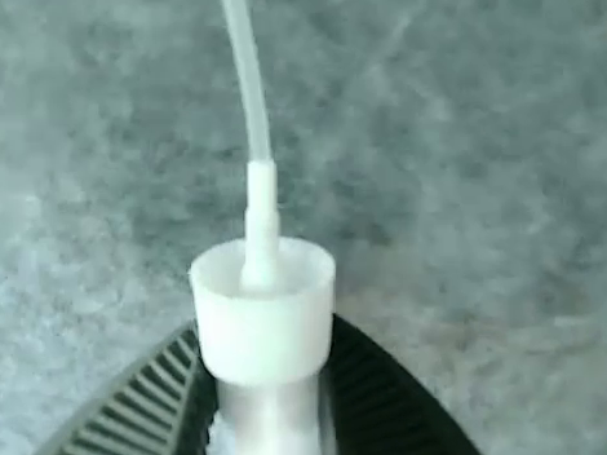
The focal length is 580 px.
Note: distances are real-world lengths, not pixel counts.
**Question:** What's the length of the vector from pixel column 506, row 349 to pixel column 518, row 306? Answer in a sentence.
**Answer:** The vector from pixel column 506, row 349 to pixel column 518, row 306 has a length of 0.012 m.

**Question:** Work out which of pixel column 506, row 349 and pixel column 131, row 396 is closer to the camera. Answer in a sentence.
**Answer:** For pixel column 506, row 349 versus pixel column 131, row 396, closer to the camera is pixel column 131, row 396.

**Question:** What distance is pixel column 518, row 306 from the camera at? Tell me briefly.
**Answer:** The depth of pixel column 518, row 306 is 0.128 m.

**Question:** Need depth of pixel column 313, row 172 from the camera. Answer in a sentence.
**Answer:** Measured from the camera, pixel column 313, row 172 is 0.108 m away.

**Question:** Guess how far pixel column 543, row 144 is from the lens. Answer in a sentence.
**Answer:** Measured from the camera, pixel column 543, row 144 is 0.110 m away.

